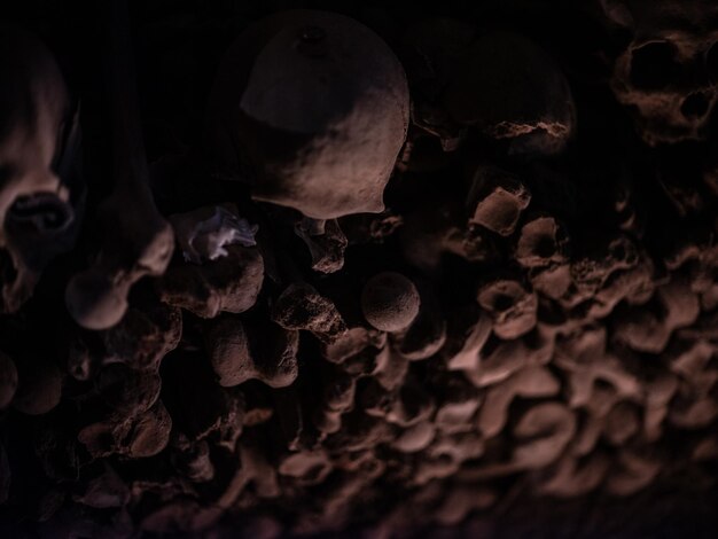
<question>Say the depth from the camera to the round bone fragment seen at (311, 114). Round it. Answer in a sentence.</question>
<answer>The camera is 73 cm from the round bone fragment seen at (311, 114).</answer>
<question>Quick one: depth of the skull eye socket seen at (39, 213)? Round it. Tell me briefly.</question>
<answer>Roughly 72 cm.</answer>
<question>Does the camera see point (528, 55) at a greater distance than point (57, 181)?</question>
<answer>Yes.</answer>
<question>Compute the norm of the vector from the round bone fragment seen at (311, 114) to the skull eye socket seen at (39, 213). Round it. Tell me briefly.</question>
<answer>approx 20 cm</answer>
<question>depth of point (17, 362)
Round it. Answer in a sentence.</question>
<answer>That's 78 cm.</answer>
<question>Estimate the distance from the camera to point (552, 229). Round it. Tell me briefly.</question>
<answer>Looks like 88 cm.</answer>
